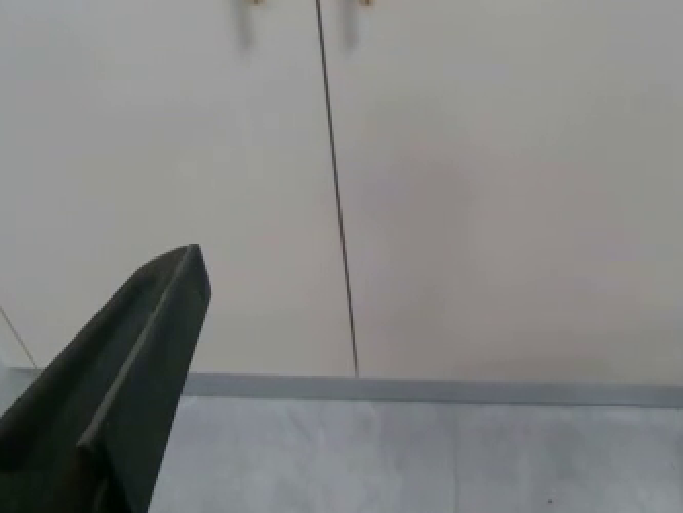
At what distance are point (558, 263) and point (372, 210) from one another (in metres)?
0.200

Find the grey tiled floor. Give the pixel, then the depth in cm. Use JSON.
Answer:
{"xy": [452, 511], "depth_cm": 77.8}

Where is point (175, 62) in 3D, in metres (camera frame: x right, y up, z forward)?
(-0.134, 0.158, 0.566)

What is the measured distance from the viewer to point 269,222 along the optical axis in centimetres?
66.6

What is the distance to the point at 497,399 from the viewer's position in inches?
34.51

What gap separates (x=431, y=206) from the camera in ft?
2.079

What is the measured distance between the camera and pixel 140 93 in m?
0.587

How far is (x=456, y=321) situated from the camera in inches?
28.90

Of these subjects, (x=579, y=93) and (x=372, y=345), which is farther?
(x=372, y=345)

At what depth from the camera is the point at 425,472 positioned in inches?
32.26

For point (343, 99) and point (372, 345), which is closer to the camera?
point (343, 99)

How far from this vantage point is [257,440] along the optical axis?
0.882m

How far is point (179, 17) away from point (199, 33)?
0.062ft

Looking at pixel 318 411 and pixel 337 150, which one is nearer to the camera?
pixel 337 150

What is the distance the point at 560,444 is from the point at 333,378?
0.313 meters

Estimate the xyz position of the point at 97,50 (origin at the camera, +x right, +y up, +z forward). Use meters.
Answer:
(-0.196, 0.167, 0.567)

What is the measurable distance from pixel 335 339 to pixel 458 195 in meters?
0.245

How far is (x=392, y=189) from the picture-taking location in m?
0.627
